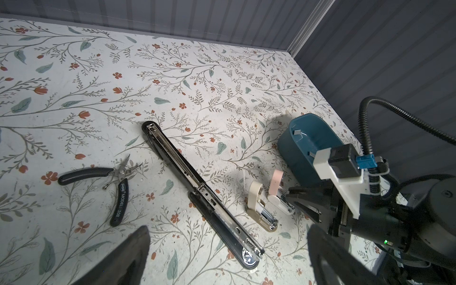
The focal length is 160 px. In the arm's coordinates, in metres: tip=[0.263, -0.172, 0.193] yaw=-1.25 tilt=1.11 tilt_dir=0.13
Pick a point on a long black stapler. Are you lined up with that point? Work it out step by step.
Long black stapler: pixel (197, 195)
Going straight down, the gripper lands at: (182, 252)
Offset right in the picture ~ 0.009 m
Offset up in the picture ~ 0.071 m
Picture right, in the arm's axes = (cos(yaw), sin(yaw)) = (cos(-1.25), sin(-1.25)) = (0.315, -0.949)
Picture up, in the arm's axes = (-sin(yaw), cos(yaw)) = (0.949, 0.315)
Move = offset right * picture right + offset up * picture up = 0.009 * (0.315, -0.949) + 0.071 * (0.949, 0.315) = (0.070, 0.014) m
Goal = tip + move = (0.263, -0.172) + (0.070, 0.014) = (0.333, -0.158) m
Distance to move = sqrt(0.070**2 + 0.014**2) = 0.071 m
Lined up (within 0.02 m)? 0.071 >= 0.02, so no
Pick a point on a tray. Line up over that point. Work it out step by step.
Tray: pixel (293, 150)
Going straight down, the gripper lands at: (182, 252)
Offset right in the picture ~ 0.211 m
Offset up in the picture ~ 0.179 m
Picture right, in the arm's axes = (cos(yaw), sin(yaw)) = (cos(-1.25), sin(-1.25)) = (0.315, -0.949)
Picture up, in the arm's axes = (-sin(yaw), cos(yaw)) = (0.949, 0.315)
Move = offset right * picture right + offset up * picture up = 0.211 * (0.315, -0.949) + 0.179 * (0.949, 0.315) = (0.236, -0.144) m
Goal = tip + move = (0.263, -0.172) + (0.236, -0.144) = (0.499, -0.316) m
Distance to move = sqrt(0.236**2 + (-0.144)**2) = 0.276 m
Lined up before the move (within 0.02 m)? 0.276 >= 0.02, so no
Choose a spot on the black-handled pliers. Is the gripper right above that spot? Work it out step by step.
Black-handled pliers: pixel (121, 199)
Going straight down, the gripper lands at: (182, 252)
Offset right in the picture ~ -0.095 m
Offset up in the picture ~ 0.057 m
Picture right, in the arm's axes = (cos(yaw), sin(yaw)) = (cos(-1.25), sin(-1.25)) = (0.315, -0.949)
Picture up, in the arm's axes = (-sin(yaw), cos(yaw)) = (0.949, 0.315)
Move = offset right * picture right + offset up * picture up = -0.095 * (0.315, -0.949) + 0.057 * (0.949, 0.315) = (0.024, 0.108) m
Goal = tip + move = (0.263, -0.172) + (0.024, 0.108) = (0.287, -0.064) m
Distance to move = sqrt(0.024**2 + 0.108**2) = 0.111 m
Lined up (within 0.02 m)? 0.111 >= 0.02, so no
